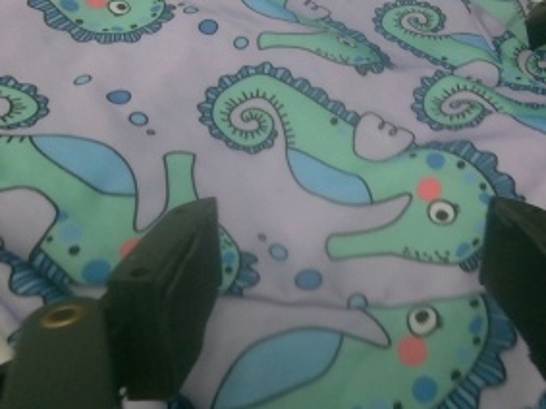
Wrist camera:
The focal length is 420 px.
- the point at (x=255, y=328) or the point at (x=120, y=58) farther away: The point at (x=120, y=58).
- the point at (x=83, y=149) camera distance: 128 mm.
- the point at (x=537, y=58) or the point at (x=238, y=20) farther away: The point at (x=537, y=58).
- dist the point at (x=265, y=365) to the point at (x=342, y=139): 83 mm.
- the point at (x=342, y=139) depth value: 147 mm.
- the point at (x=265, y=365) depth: 97 mm.
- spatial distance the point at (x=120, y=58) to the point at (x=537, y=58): 209 mm.
